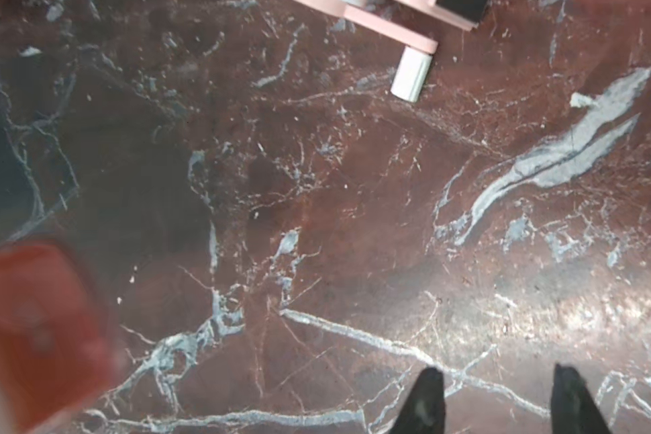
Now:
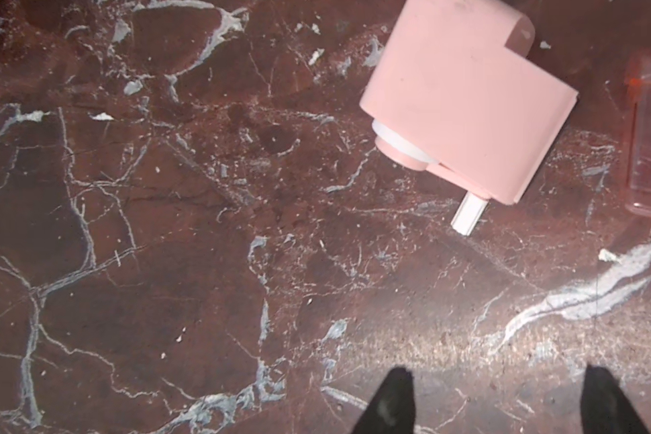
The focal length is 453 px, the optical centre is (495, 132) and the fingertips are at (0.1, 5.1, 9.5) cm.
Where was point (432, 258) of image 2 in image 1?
[380, 142]
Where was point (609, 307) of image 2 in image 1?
[591, 163]
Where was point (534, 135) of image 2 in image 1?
out of view
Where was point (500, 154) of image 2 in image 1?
out of view
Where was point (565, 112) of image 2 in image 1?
out of view
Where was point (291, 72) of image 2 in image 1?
out of view
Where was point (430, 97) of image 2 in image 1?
out of view
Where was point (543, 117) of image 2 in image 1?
out of view
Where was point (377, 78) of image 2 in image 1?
out of view
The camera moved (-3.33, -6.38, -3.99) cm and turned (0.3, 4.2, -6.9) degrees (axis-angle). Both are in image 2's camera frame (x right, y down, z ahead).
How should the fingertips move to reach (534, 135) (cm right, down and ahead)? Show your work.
Match in image 1: out of view, so can't triangulate
Depth ≈ 17.2 cm
Right of the camera = (x − centre x) × depth / focal length = (534 − 495) × 17.2 / 453 = 1.5 cm
Down from the camera = (y − centre y) × depth / focal length = (135 − 132) × 17.2 / 453 = 0.1 cm
Offset = (right, down, depth) − fingertips = (1.5, 0.1, 17.2) − (0.1, 5.1, 9.5) = (1.4, -5.0, 7.7) cm
If I closed now, would that point be between the fingertips? no
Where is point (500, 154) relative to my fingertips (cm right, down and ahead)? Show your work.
Match in image 1: out of view, so can't triangulate
Depth ≈ 17.4 cm
Right of the camera = (x − centre x) × depth / focal length = (500 − 495) × 17.4 / 453 = 0.2 cm
Down from the camera = (y − centre y) × depth / focal length = (154 − 132) × 17.4 / 453 = 0.8 cm
Offset = (right, down, depth) − fingertips = (0.2, 0.8, 17.4) − (0.1, 5.1, 9.5) = (0.1, -4.3, 7.9) cm
If I closed now, would that point be between the fingertips? no
